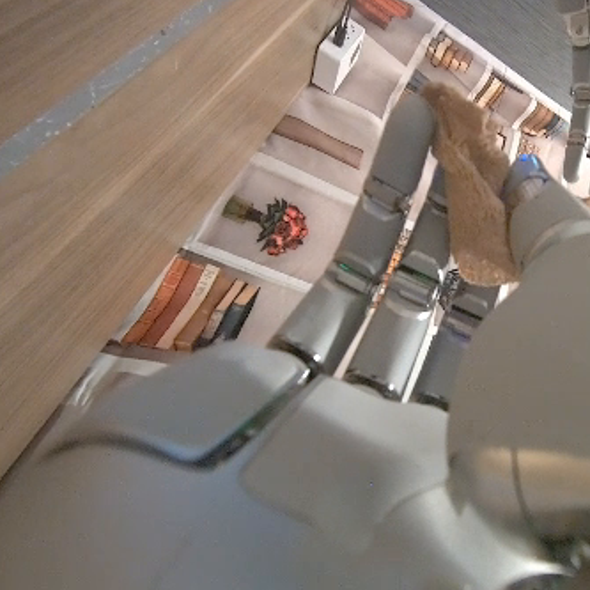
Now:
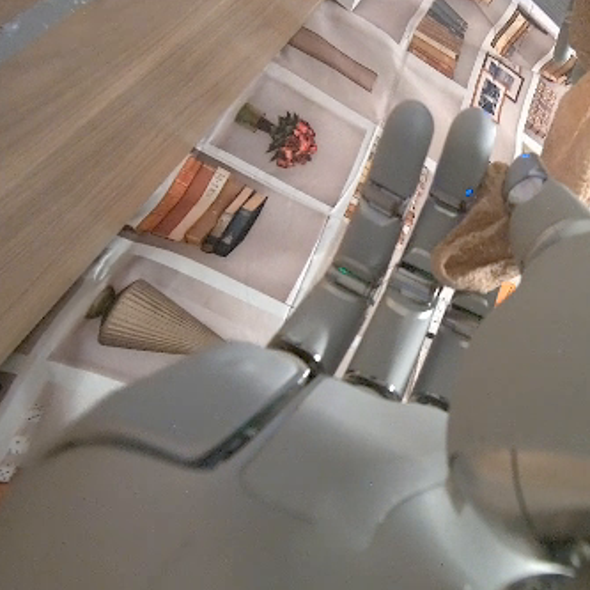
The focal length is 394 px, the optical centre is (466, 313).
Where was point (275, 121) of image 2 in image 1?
[264, 209]
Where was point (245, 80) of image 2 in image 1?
[231, 174]
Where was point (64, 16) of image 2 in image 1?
[36, 150]
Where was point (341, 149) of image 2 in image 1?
[331, 228]
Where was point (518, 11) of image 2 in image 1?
[493, 75]
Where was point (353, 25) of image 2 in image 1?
[335, 107]
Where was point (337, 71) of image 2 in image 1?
[323, 153]
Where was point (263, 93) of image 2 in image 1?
[249, 183]
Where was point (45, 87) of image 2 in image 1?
[15, 224]
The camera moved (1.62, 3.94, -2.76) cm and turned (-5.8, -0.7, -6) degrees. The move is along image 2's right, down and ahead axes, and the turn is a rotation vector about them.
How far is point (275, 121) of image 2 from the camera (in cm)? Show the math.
Same point in image 1: (264, 209)
Lens distortion: small, but non-square pixels can throw off triangulation
Depth ≈ 61.8 cm
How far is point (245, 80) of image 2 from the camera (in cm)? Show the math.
Same point in image 1: (231, 174)
Lens distortion: small, but non-square pixels can throw off triangulation
Depth ≈ 59.1 cm
